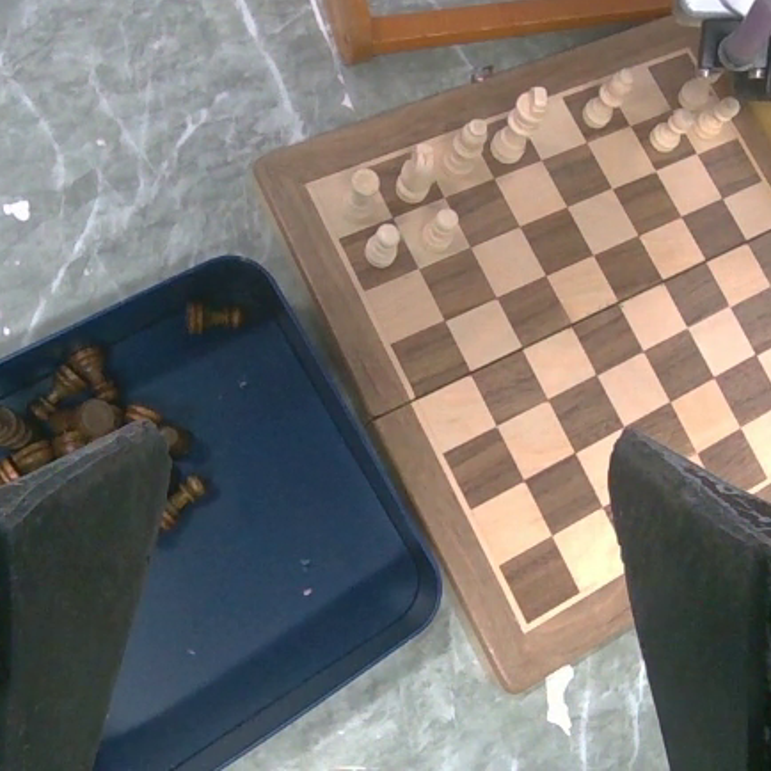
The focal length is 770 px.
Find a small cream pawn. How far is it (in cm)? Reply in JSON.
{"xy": [615, 87], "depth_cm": 40.4}
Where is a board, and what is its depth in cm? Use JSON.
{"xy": [631, 301], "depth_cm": 41.1}
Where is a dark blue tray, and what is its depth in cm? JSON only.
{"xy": [290, 592], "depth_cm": 36.3}
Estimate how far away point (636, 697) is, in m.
0.390
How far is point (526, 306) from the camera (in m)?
0.398
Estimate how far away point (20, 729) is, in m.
0.094
